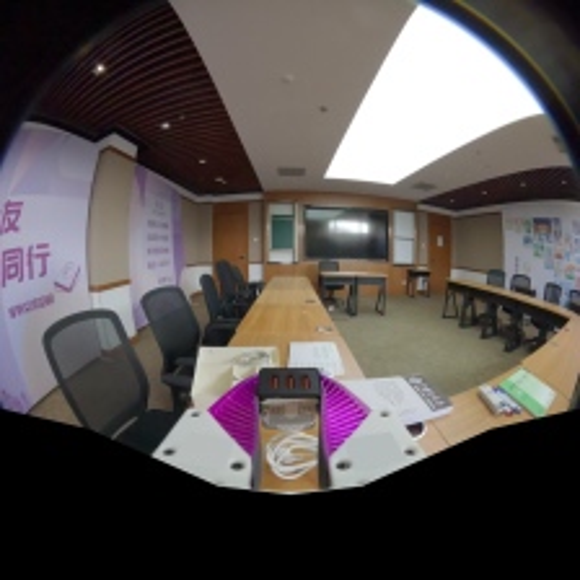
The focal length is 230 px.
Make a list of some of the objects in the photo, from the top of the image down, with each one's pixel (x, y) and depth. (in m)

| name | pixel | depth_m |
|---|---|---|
| wooden door | [229, 218] | 5.342 |
| wooden door | [438, 226] | 5.505 |
| large black screen | [330, 231] | 5.383 |
| black mesh office chair | [327, 265] | 4.752 |
| wooden desk | [412, 275] | 5.380 |
| wooden desk | [324, 278] | 3.835 |
| black mesh office chair | [252, 288] | 2.664 |
| black mesh office chair | [239, 301] | 2.335 |
| wooden desk | [288, 309] | 1.474 |
| black mesh office chair | [174, 327] | 1.214 |
| black mesh office chair | [221, 327] | 1.642 |
| white paper sheet | [322, 356] | 0.779 |
| open book | [412, 400] | 0.455 |
| white coiled cable | [288, 464] | 0.314 |

